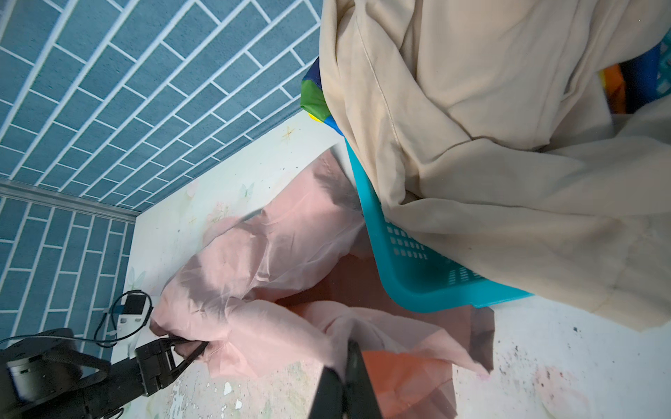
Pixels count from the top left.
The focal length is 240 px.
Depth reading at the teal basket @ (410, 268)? about 0.23 metres
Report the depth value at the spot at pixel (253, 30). about 0.37 metres
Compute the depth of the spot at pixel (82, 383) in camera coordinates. about 0.29 metres
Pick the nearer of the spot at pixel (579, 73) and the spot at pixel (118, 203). the spot at pixel (579, 73)
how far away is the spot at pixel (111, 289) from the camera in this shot about 0.71 metres
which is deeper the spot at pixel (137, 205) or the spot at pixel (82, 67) the spot at pixel (137, 205)
